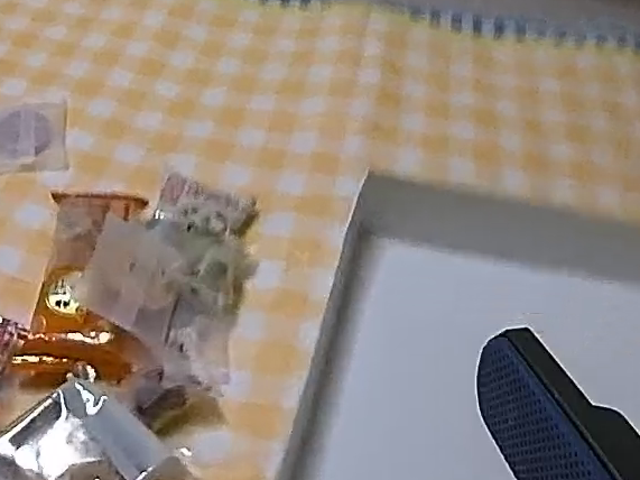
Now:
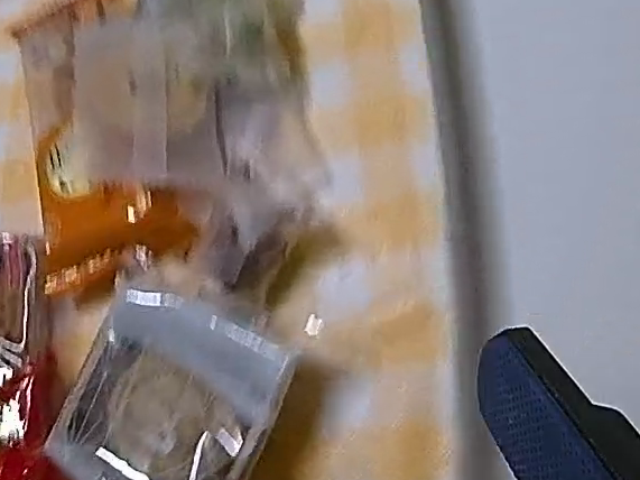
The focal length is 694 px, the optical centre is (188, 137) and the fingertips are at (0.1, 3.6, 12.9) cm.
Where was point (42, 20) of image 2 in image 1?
[80, 199]
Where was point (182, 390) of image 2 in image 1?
[89, 449]
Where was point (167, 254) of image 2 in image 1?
[104, 378]
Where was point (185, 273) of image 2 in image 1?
[113, 390]
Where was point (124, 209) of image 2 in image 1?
[94, 333]
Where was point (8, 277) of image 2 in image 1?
out of view
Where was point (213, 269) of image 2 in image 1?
[134, 394]
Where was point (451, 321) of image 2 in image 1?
out of view
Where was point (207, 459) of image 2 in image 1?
out of view
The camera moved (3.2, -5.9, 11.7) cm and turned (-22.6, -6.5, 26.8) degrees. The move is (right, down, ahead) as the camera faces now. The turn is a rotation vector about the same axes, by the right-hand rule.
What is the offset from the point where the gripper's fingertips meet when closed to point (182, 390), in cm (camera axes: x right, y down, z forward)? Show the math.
Same point in image 1: (89, 449)
Lens distortion: too large to triangulate
Estimated depth ≈ 20.7 cm
Right of the camera ≈ -0.2 cm
Down from the camera ≈ 7.9 cm
Offset = (right, down, depth) - fingertips = (-0.2, 7.9, 20.7) - (0.1, 3.6, 12.9) = (-0.3, 4.3, 7.8) cm
Would closing now pinch that exact spot? no
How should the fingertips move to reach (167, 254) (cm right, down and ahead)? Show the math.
Same point in image 1: (104, 378)
Lens distortion: too large to triangulate
Estimated depth ≈ 24.7 cm
Right of the camera = (x - centre x) * depth / focal length = (167 - 188) * 24.7 / 694 = -0.7 cm
Down from the camera = (y - centre y) * depth / focal length = (254 - 137) * 24.7 / 694 = 4.2 cm
Offset = (right, down, depth) - fingertips = (-0.7, 4.2, 24.7) - (0.1, 3.6, 12.9) = (-0.8, 0.6, 11.8) cm
Would closing now pinch that exact spot? no
